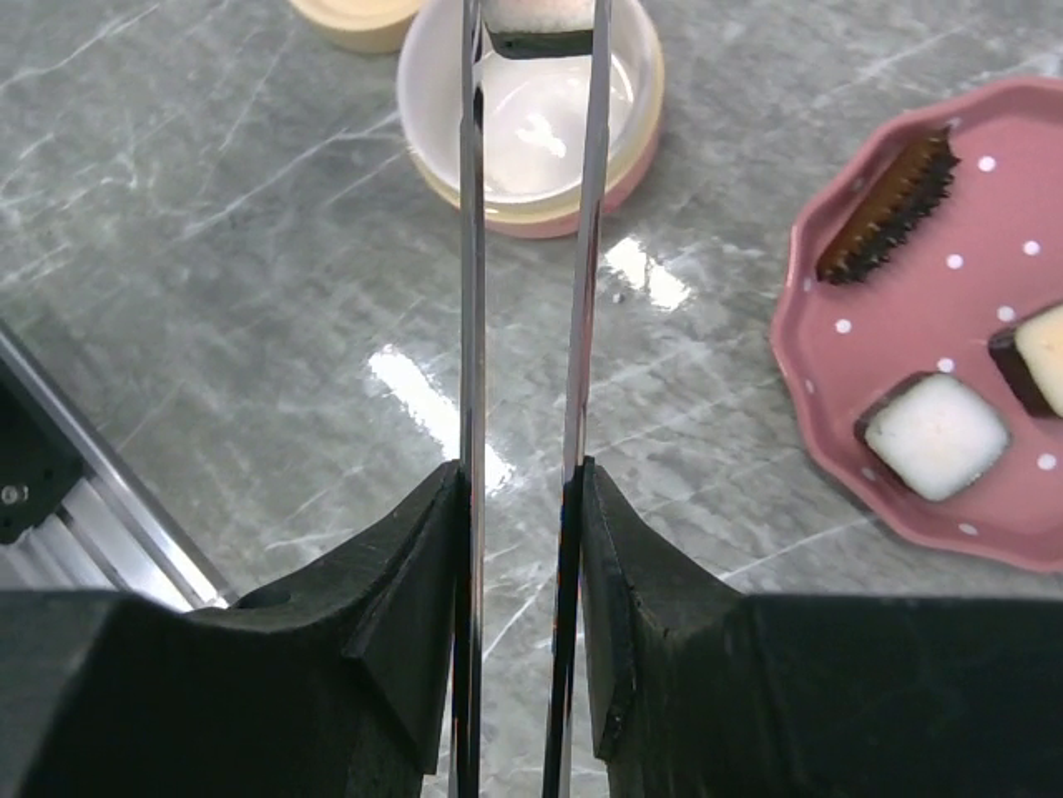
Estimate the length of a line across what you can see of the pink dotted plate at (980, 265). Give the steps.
Actual size ≈ 17.7 cm
Edges: (916, 112), (916, 542)
Size in the image = 542 - 112 = 430 px
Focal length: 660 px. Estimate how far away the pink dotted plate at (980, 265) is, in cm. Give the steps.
Distance = focal length * actual size / size in the image = 660 * 17.7 / 430 = 27.2 cm
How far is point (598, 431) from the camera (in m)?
0.316
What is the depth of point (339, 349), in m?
0.343
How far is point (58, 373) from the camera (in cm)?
38.0
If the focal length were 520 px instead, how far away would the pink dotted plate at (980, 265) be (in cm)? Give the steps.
Distance = focal length * actual size / size in the image = 520 * 17.7 / 430 = 21.4 cm
